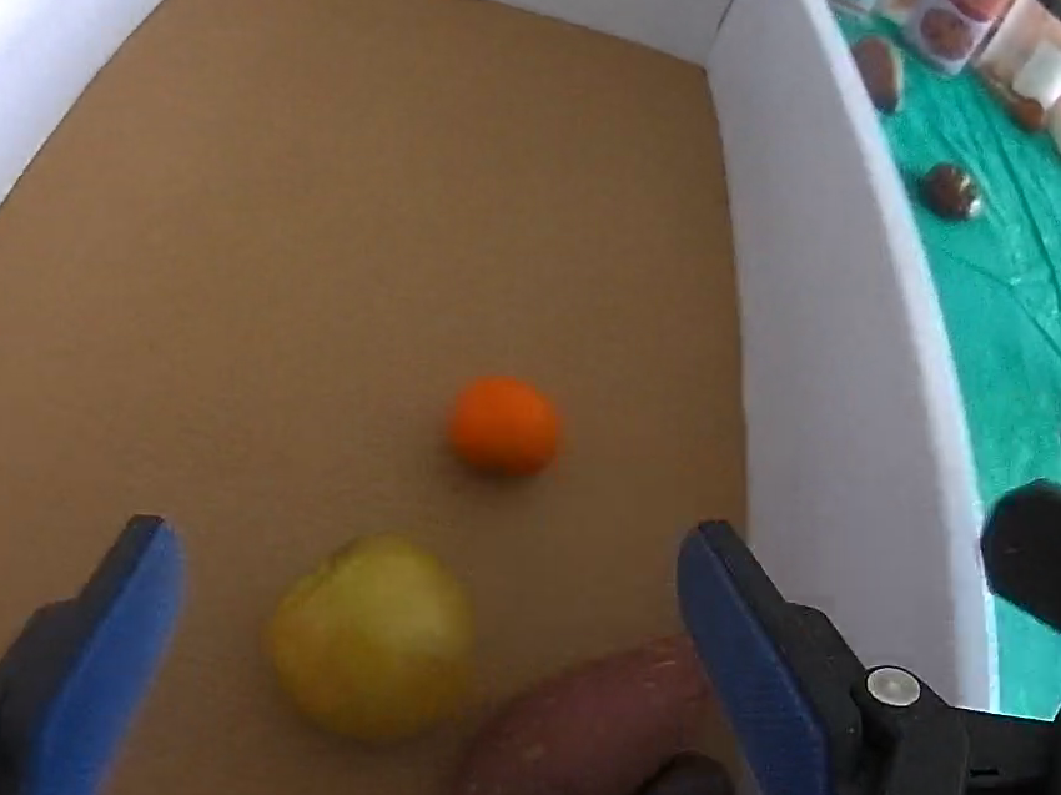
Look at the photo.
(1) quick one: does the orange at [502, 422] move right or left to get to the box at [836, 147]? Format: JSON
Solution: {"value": "right"}
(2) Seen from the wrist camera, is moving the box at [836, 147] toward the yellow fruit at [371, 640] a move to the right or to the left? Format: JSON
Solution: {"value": "left"}
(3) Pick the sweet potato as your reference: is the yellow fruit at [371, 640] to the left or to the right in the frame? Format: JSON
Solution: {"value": "left"}
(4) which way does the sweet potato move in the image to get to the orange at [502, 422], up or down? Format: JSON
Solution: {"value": "up"}
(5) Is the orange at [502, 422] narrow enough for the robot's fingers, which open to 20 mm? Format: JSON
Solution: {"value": false}
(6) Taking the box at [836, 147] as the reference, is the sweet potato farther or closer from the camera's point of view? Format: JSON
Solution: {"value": "closer"}
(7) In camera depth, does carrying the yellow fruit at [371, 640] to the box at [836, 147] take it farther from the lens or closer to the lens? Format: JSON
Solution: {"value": "farther"}
